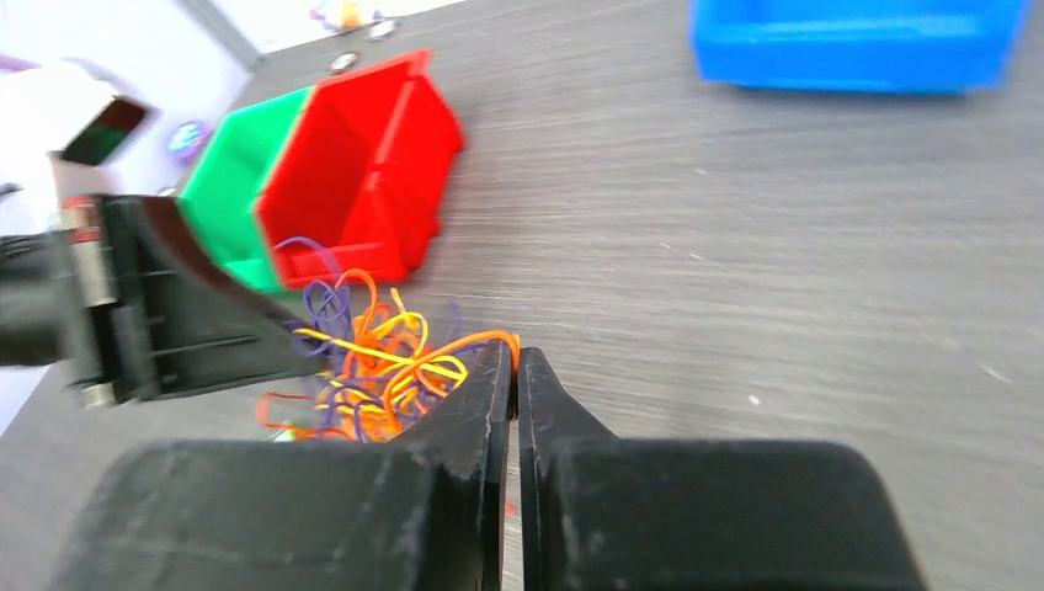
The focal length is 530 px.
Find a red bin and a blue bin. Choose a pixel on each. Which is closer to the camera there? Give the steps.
Red bin: pixel (350, 196), depth ≈ 47.9 cm
Blue bin: pixel (872, 46), depth ≈ 27.2 cm
Compare the depths: 27.2 < 47.9
Closer to the camera: blue bin
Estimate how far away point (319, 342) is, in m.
0.29
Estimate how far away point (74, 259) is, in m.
0.23
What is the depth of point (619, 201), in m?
0.36
